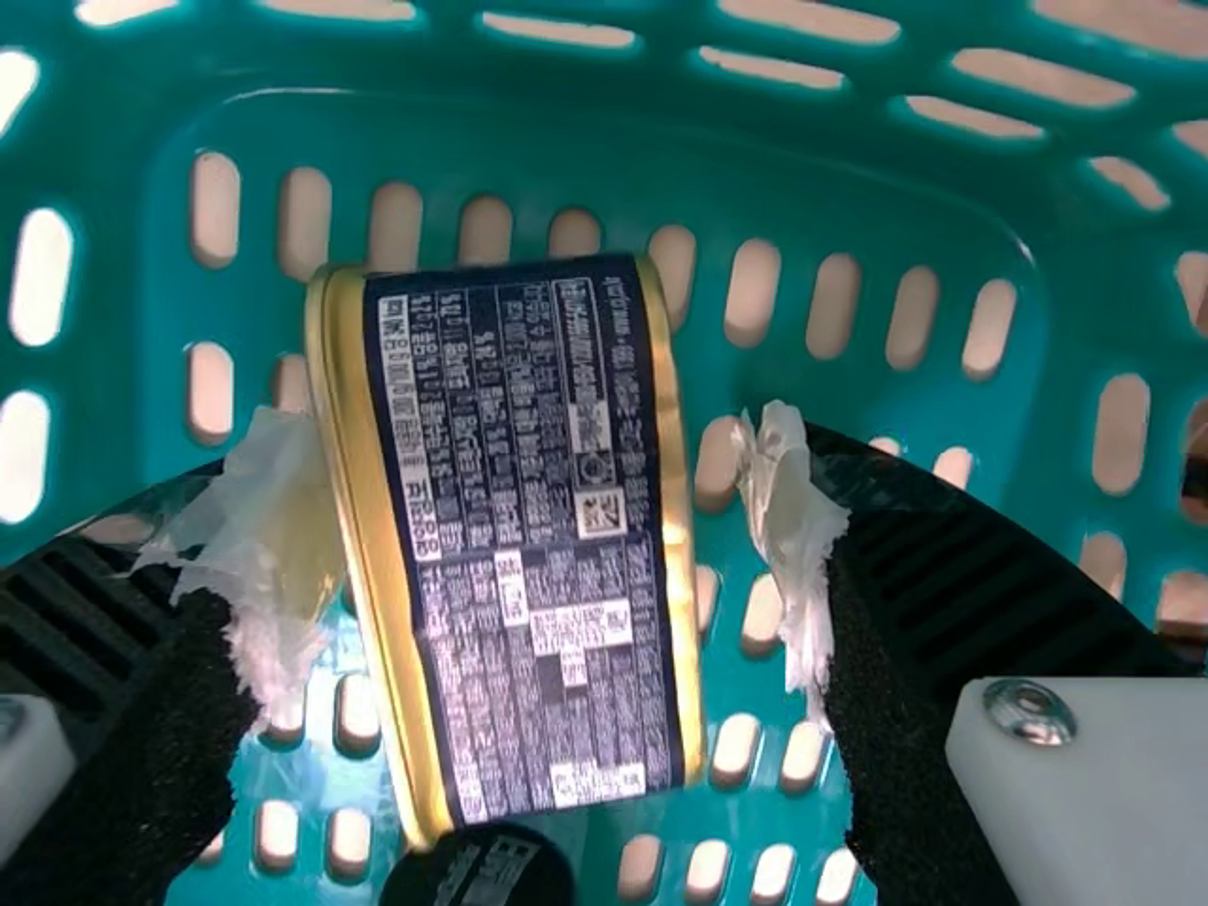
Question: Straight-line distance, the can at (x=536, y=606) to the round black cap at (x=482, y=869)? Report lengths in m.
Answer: ~0.077 metres

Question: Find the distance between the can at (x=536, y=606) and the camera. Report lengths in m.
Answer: ~0.107 metres

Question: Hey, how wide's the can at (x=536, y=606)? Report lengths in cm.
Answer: ~4.9 centimetres

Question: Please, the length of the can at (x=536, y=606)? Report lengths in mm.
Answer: ~85 millimetres

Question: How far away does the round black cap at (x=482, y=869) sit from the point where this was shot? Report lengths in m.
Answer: ~0.149 metres

